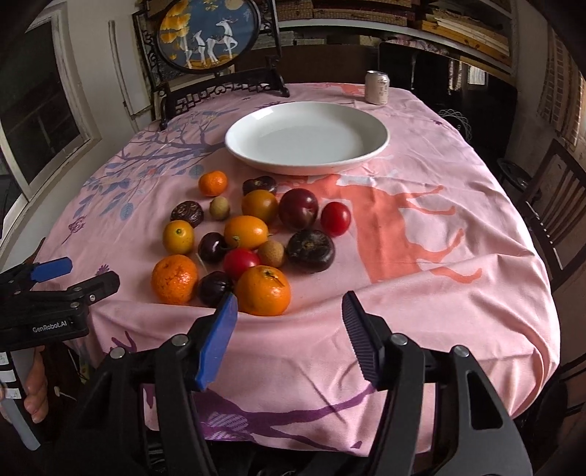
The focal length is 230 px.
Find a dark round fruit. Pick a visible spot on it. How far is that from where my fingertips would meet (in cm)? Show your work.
Where the fingertips would meet: at (291, 301), depth ~ 12.9 cm
Dark round fruit: at (310, 248), depth ~ 18.6 cm
Forward = object depth - fingertip depth = 18.6 - 12.9 = 5.7 cm
Right of the fingertips ~ 1.6 cm
Down from the fingertips ~ -2.9 cm
Total distance = sqrt(forward**2 + right**2 + down**2) = sqrt(5.7**2 + 1.6**2 + (-2.9)**2) = 6.6 cm
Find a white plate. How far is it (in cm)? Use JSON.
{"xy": [308, 137], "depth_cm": 34.4}
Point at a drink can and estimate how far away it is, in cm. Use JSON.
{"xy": [377, 81], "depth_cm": 43.3}
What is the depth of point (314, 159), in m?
0.299
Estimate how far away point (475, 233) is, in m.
0.190
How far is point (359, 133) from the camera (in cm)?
34.1
